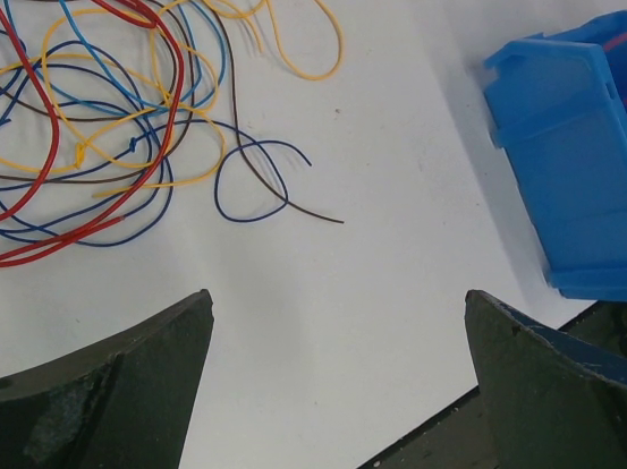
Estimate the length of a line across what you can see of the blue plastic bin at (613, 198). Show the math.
Physical span ≈ 24.2 cm
Edges: (592, 20), (592, 298)
Span in pixels = 298 - 20 = 278 px
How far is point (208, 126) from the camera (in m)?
0.30
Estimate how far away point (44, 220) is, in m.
0.26
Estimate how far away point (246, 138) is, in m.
0.31
